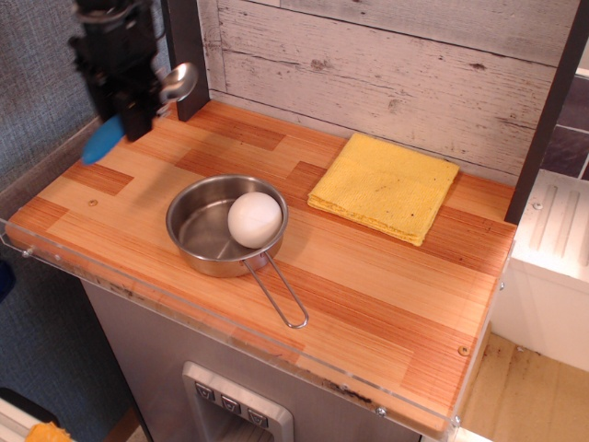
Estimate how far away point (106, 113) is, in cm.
48.0
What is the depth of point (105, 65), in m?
0.431
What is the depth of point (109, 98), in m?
0.474
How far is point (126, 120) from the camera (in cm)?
45.6
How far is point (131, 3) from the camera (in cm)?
41.8
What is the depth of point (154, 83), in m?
0.426
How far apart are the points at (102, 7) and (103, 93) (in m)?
0.087
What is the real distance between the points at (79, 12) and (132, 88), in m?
0.065
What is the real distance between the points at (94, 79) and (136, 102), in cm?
4.4
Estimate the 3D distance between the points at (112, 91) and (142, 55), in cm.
4.2
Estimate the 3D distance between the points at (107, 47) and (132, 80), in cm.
2.9
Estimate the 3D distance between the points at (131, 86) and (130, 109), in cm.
1.8
